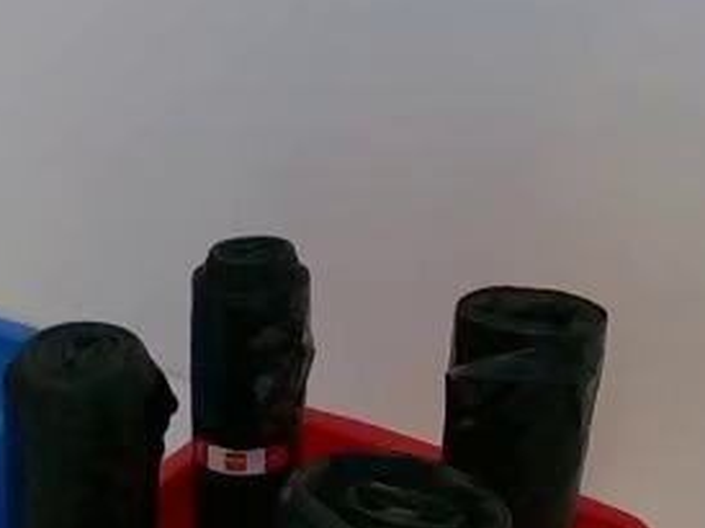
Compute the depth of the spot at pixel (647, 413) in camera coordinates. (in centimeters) 46.6 centimeters.
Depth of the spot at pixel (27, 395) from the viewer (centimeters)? 24.4 centimeters.
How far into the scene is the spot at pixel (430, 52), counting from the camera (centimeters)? 46.5 centimeters.
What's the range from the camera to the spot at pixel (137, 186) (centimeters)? 57.1 centimeters.
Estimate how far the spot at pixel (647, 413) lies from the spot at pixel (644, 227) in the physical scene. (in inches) 3.5 inches.
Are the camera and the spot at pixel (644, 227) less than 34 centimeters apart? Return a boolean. False
